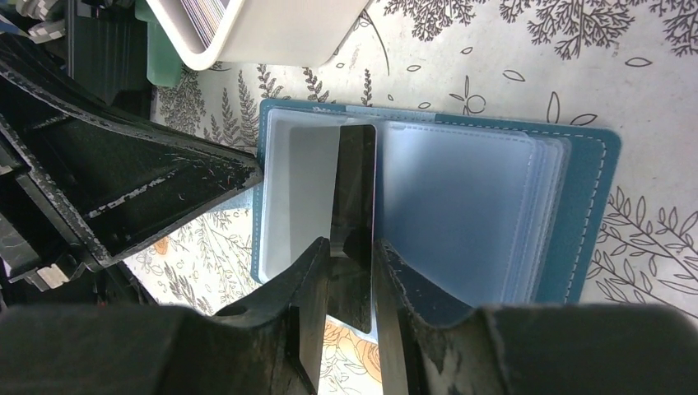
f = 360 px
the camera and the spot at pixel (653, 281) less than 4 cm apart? no
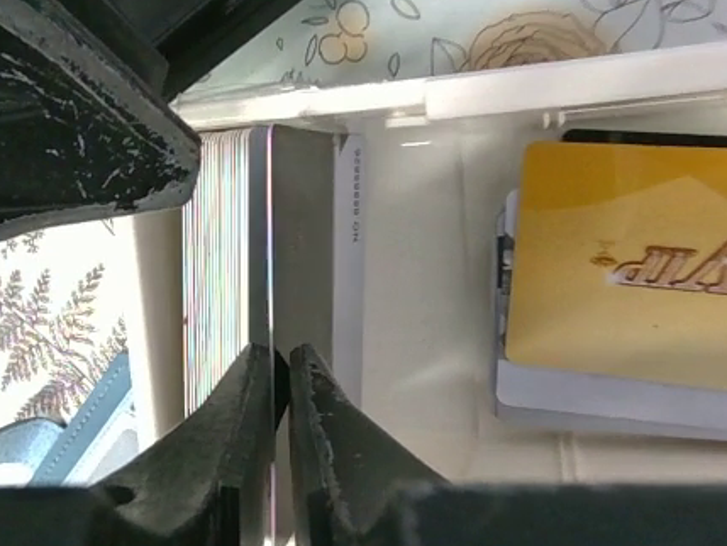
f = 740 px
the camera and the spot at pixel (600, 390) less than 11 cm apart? no
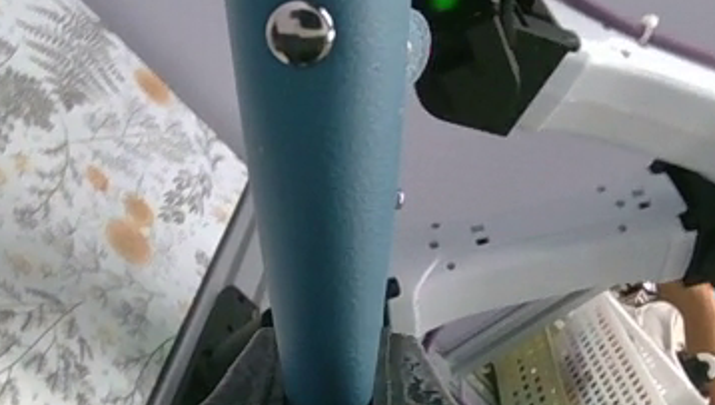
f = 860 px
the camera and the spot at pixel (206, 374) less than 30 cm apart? no
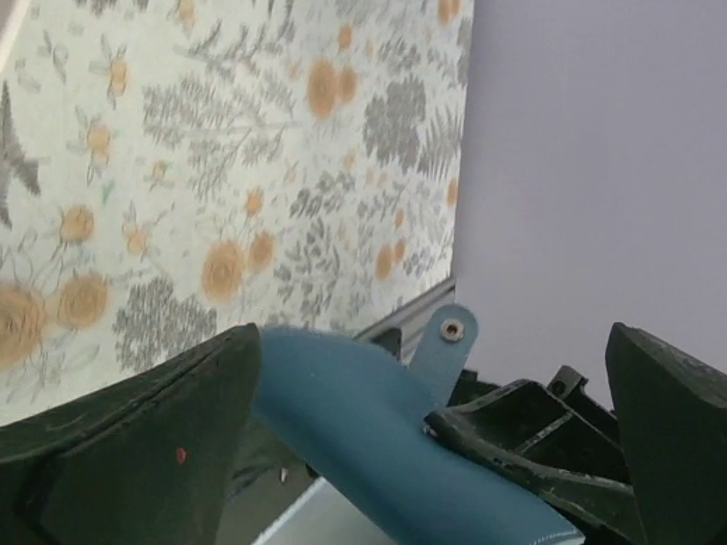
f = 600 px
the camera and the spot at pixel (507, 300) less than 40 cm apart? no
